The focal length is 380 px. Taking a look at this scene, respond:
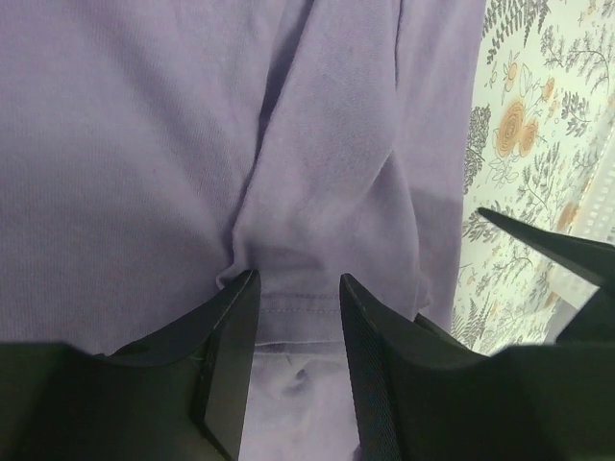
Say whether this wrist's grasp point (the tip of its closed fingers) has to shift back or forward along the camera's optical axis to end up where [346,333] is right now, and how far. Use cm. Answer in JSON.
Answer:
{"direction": "back", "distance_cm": 2.6}

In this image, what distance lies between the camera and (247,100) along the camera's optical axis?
4.67 inches

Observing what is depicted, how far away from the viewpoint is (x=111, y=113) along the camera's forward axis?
0.098 m

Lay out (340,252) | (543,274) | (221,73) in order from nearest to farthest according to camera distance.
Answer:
1. (221,73)
2. (340,252)
3. (543,274)

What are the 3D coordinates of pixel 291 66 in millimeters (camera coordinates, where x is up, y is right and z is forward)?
(54, -3, 122)

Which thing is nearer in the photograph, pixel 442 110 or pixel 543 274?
pixel 442 110

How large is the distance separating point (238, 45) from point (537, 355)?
0.109 m

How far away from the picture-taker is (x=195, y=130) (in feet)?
0.362

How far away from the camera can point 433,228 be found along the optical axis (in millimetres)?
233

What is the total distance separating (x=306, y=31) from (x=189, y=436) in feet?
0.382

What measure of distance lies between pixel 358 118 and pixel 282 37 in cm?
3.8

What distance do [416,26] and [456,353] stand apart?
0.143 metres

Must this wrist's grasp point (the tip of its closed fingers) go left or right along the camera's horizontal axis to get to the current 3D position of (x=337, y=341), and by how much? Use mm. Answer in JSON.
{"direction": "right", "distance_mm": 19}

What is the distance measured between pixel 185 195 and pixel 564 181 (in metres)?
0.434

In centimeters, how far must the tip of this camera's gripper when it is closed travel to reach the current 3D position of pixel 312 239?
1.7

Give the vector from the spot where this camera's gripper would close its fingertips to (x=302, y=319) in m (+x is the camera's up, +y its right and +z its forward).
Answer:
(-0.018, 0.002, 0.012)

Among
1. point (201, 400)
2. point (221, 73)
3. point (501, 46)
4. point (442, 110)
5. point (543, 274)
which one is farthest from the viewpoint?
point (543, 274)

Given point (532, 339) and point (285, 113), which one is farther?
point (532, 339)

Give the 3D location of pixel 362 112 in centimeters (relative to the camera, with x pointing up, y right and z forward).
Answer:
(4.4, 2.3, 13.8)

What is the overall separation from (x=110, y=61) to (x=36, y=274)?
58 mm

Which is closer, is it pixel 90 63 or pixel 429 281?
pixel 90 63

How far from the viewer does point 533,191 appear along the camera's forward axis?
350 millimetres

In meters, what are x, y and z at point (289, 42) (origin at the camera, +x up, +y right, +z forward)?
(0.062, -0.003, 0.121)

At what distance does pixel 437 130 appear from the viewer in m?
0.200

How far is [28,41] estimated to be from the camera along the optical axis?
0.084 meters

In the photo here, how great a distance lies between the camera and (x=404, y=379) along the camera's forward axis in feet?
0.188

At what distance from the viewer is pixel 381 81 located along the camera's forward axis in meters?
0.138
